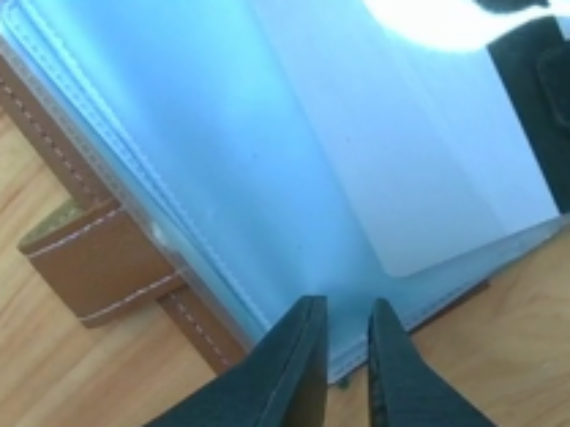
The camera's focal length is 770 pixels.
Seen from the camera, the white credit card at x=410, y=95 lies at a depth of 14.0 cm.
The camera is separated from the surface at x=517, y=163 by 13.9 cm.
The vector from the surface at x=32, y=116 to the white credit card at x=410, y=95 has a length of 7.1 cm.
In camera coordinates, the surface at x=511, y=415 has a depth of 15.9 cm.
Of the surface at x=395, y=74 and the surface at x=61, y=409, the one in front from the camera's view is the surface at x=395, y=74.
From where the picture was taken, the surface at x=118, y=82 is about 14.7 cm away.
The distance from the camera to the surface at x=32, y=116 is 15.0 cm.
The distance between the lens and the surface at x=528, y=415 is 15.8 cm.
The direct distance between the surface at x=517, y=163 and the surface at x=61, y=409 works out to 11.1 cm.
